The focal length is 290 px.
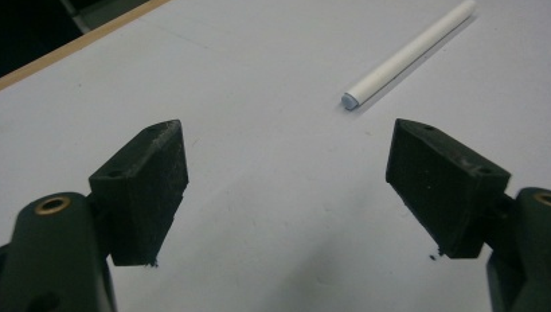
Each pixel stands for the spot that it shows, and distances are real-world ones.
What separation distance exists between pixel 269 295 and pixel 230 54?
214 mm

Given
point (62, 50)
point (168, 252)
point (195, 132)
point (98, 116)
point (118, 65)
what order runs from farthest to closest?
point (62, 50) → point (118, 65) → point (98, 116) → point (195, 132) → point (168, 252)

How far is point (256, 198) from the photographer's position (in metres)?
0.166

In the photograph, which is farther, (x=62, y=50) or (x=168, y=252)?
(x=62, y=50)

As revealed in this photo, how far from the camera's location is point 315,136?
188mm

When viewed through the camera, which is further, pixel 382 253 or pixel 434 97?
pixel 434 97

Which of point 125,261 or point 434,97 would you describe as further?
point 434,97

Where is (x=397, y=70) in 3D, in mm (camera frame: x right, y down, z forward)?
(86, -60, 206)

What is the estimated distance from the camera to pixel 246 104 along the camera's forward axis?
0.724 feet

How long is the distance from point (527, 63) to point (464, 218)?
18.5cm

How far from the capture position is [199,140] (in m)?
0.204

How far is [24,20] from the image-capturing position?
122.4 cm

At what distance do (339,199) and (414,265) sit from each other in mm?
46

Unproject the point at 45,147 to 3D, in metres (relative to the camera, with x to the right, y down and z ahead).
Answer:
(-0.187, -0.007, 0.232)

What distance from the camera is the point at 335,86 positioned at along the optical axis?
215 millimetres

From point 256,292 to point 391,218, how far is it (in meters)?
0.075

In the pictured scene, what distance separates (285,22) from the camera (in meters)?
0.290

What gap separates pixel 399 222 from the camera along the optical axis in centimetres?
14.3

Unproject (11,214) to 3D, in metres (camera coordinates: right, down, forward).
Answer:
(-0.177, 0.039, 0.192)

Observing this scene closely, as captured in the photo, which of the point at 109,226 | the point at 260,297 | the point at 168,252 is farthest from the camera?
the point at 168,252

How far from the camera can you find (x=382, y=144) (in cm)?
17.4

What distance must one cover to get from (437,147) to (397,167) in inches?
0.82

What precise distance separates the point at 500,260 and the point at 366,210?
81mm
